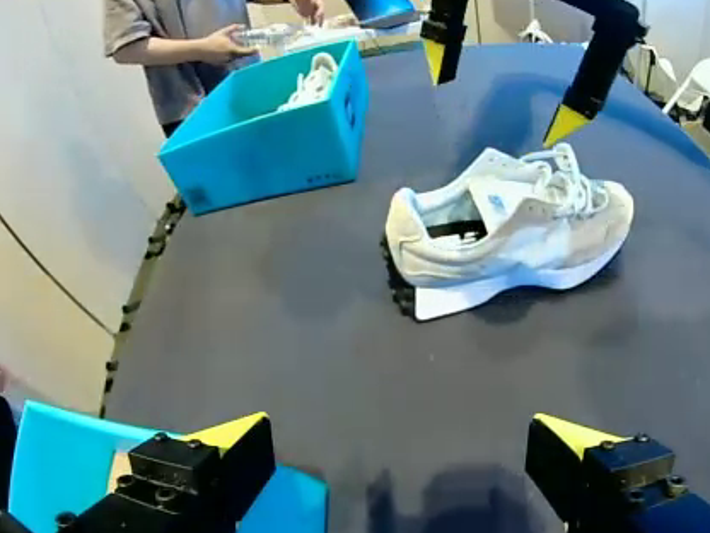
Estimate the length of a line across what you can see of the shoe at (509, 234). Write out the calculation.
True span ≈ 13.9 cm
Edge pixels: (491, 149), (521, 288)
Span in the image = √((521 - 491)² + (288 - 149)²) = 142 px
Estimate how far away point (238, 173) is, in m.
0.495
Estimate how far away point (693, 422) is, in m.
0.237
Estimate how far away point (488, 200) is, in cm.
31.2
